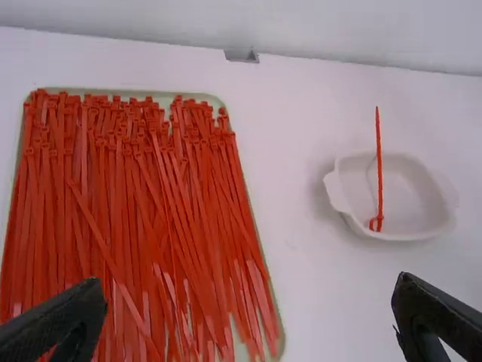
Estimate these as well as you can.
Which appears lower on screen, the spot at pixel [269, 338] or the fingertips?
the spot at pixel [269, 338]
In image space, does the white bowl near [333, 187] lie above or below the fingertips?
above
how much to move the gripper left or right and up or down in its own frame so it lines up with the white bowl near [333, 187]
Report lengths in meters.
0.11 meters to the right; 0.10 meters down
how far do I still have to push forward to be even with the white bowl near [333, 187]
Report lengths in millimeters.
282 millimeters
